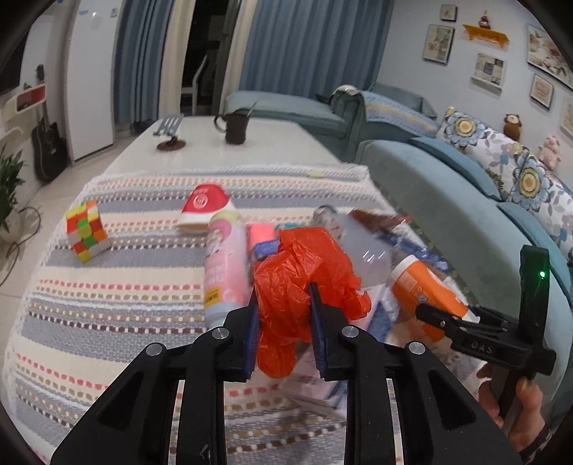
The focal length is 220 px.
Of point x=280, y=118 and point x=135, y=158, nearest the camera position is point x=135, y=158.
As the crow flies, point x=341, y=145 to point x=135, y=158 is 1.193 m.
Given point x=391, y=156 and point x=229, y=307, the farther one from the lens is point x=391, y=156.
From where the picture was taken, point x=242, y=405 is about 0.149 m away.
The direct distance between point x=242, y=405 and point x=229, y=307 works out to 0.093 m.
